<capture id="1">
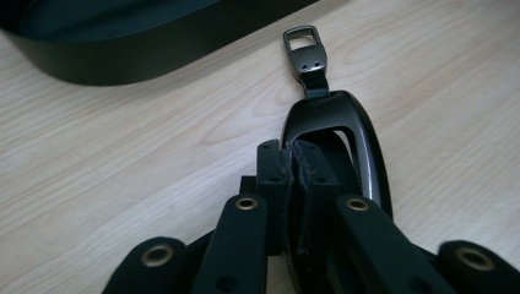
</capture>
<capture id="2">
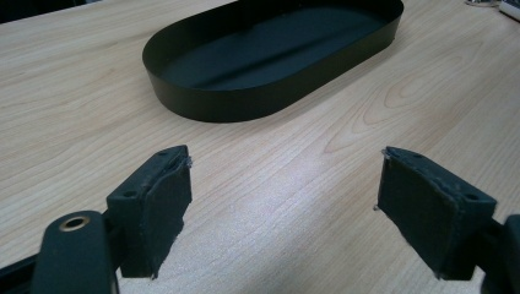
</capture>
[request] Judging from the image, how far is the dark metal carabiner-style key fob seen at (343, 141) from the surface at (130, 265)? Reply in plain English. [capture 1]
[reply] It's about 0.081 m.
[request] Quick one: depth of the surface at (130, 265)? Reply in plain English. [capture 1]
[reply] It's about 0.054 m away.
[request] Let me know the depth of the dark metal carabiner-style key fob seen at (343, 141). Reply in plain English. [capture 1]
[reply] Looks like 0.103 m.
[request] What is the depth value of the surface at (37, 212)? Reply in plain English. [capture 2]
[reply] It's roughly 0.160 m from the lens.
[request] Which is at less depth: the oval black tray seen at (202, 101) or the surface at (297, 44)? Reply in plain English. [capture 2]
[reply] That's the oval black tray seen at (202, 101).
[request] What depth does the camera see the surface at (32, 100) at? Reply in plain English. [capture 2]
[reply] Estimated at 0.241 m.
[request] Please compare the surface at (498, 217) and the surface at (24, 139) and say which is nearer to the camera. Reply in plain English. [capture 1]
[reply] It looks like the surface at (498, 217) is nearer.
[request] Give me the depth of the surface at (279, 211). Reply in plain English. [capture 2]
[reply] Somewhere near 0.156 m.
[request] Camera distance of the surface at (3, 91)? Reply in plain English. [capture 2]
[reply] I'd say 0.252 m.
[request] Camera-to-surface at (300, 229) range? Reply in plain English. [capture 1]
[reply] 0.081 m or so.
